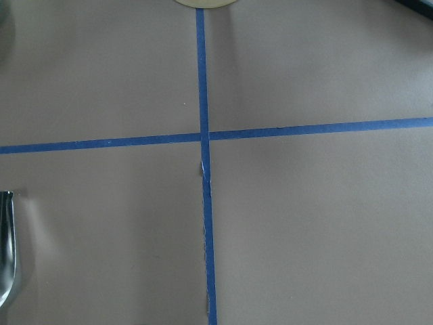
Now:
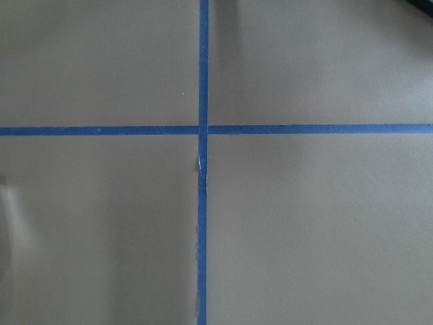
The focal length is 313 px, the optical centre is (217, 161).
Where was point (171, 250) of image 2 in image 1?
[180, 252]
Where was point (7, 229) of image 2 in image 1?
[30, 238]
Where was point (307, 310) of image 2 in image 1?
[314, 306]
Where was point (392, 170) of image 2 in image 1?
[391, 165]
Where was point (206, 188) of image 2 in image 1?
[210, 191]
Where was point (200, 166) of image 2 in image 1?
[204, 171]
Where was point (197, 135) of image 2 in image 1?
[199, 142]
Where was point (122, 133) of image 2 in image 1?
[130, 143]
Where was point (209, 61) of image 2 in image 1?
[207, 72]
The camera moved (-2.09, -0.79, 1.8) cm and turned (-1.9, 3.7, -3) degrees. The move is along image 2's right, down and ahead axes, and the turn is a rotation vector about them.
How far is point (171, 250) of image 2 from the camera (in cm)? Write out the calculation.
In image 1: (180, 252)
Lens distortion: small
With the camera's turn undone = (180, 252) rotated by (1.9, -3.7, 3) degrees = (155, 239)
Shift in x = 155 - 171 = -16 px
Pixels from centre = 155 - 217 = -62 px
Depth = (focal length * move right - pixels from centre * move ahead) / shift = (313 * (-2.09) - (-62) * 1.8) / (-16) = (-654.17 - (-111.6)) / (-16) = -542.57 / (-16) = 33.9 cm
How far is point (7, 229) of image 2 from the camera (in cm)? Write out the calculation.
In image 1: (30, 238)
Lens distortion: small
With the camera's turn undone = (30, 238) rotated by (1.9, -3.7, 3) degrees = (-1, 219)
Shift in y = 219 - 229 = -10 px
Pixels from centre = 219 - 161 = 58 px
Depth = (focal length * move down - pixels from centre * move ahead) / shift = (313 * (-0.79) - 58 * 1.8) / (-10) = (-247.27 - 104.4) / (-10) = -351.67 / (-10) = 35.2 cm
